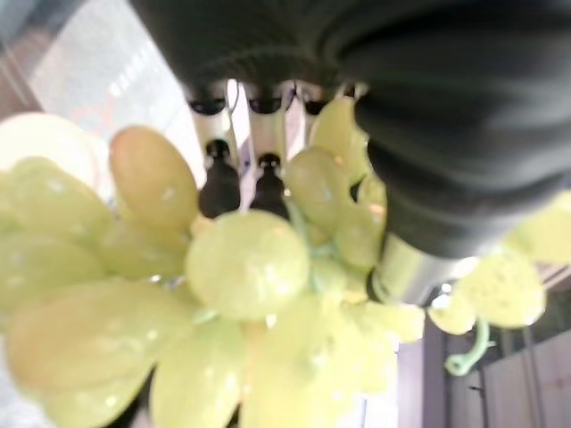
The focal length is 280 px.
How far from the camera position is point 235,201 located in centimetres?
10.7

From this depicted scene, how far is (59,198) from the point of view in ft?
0.314

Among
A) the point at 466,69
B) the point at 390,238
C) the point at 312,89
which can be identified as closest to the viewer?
the point at 466,69

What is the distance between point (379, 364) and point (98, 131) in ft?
2.029

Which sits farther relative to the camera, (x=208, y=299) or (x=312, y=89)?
(x=312, y=89)

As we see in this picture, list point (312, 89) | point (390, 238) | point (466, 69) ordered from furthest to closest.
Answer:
point (312, 89), point (390, 238), point (466, 69)

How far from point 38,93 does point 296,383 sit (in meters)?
0.565

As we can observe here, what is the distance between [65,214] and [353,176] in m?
0.107

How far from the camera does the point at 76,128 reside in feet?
1.495

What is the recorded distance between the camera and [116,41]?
1.695 feet

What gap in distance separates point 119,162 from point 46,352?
58 mm

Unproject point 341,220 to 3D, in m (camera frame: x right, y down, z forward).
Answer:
(0.018, -0.004, 0.100)

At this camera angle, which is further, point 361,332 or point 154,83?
point 154,83

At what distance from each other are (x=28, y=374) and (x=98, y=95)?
0.595 metres

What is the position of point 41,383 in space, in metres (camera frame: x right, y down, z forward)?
(-0.062, 0.038, 0.070)

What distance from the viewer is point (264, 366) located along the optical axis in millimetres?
87

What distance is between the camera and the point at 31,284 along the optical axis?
0.082 meters

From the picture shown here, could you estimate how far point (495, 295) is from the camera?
13.1 cm

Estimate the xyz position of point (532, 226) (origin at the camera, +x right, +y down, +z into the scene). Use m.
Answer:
(0.114, -0.003, 0.134)

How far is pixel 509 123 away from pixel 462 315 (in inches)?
4.95

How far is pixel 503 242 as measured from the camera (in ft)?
0.431

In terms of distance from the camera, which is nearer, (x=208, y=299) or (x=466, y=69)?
(x=466, y=69)

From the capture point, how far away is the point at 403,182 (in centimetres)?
5.8
